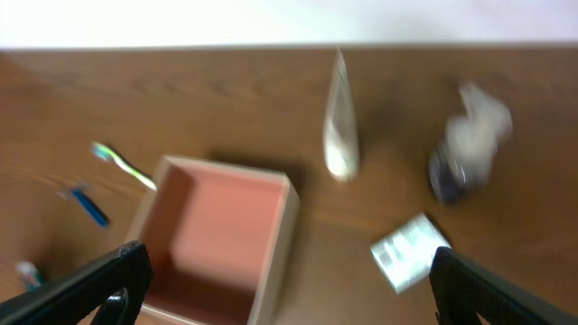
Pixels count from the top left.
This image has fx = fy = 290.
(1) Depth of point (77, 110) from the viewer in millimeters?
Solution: 635 millimetres
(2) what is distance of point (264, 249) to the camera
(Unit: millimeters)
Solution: 434 millimetres
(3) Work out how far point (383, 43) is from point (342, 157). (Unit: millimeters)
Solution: 287 millimetres
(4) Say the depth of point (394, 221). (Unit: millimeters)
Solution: 413 millimetres
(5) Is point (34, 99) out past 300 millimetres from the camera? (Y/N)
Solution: Y
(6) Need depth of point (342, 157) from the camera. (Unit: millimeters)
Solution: 379 millimetres
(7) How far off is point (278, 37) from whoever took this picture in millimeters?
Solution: 572 millimetres
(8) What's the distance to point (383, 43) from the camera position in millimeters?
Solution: 539 millimetres
